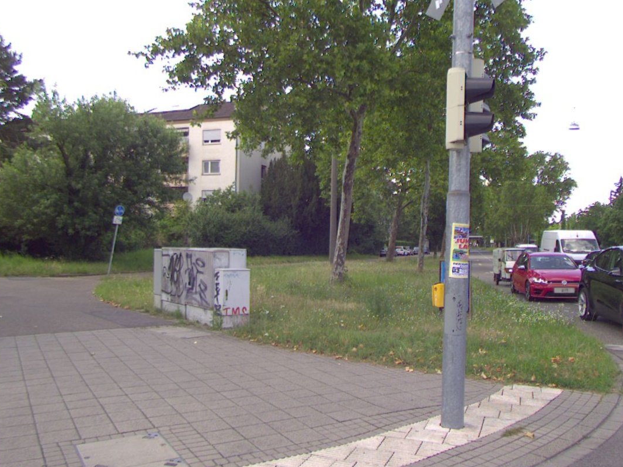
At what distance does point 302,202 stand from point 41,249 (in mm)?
23880

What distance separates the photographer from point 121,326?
10493 mm

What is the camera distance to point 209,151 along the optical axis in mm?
54360

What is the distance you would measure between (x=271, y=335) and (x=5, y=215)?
24124 millimetres

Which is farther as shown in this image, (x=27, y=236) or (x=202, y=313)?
(x=27, y=236)

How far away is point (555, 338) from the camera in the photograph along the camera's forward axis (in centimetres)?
848

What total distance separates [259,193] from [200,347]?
4488cm

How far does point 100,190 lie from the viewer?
2778cm

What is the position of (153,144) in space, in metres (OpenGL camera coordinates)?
(-8.57, 4.61, -31.29)

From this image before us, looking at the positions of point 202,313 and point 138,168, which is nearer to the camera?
point 202,313

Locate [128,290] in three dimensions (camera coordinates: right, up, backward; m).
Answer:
(-5.04, -1.52, -15.87)

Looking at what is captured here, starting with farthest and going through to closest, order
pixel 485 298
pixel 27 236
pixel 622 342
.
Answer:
pixel 27 236 > pixel 485 298 > pixel 622 342

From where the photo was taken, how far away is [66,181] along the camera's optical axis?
91.2 ft

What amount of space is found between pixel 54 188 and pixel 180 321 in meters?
19.6

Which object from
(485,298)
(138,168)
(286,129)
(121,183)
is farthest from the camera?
(121,183)

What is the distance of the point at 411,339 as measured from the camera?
28.0ft

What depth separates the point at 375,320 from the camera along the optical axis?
1059cm

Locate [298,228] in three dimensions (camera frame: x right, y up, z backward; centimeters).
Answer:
(-125, 43, -5203)

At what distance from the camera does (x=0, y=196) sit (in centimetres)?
2847

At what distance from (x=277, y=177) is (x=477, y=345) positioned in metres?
47.9

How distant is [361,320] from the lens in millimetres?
10668

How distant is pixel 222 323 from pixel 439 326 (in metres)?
3.93

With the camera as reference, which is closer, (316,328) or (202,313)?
(316,328)
